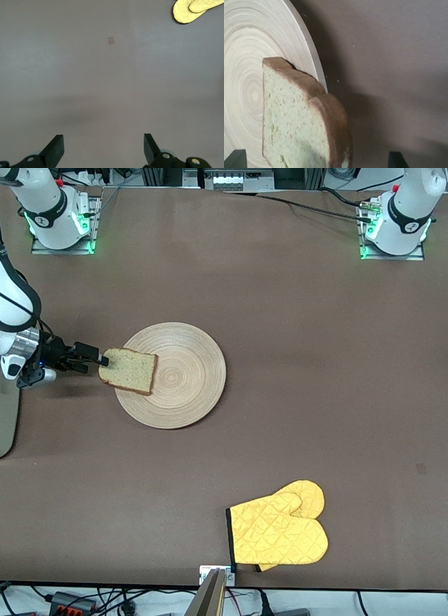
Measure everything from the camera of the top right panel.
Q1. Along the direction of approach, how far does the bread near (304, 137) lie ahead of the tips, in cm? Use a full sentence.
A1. To be level with the bread near (304, 137), the gripper must still advance 2.3 centimeters.

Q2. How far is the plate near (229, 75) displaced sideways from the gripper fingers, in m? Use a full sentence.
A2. I need to move sideways to line up with the plate near (229, 75), and the move is 0.141 meters left.

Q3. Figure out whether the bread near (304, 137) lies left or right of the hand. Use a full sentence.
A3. With the gripper as reference, the bread near (304, 137) sits to the left.

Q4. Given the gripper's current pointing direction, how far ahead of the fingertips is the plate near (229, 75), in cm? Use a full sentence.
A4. In the pointing direction, the distance still to close between the jaws and the plate near (229, 75) is 18.9 centimeters.

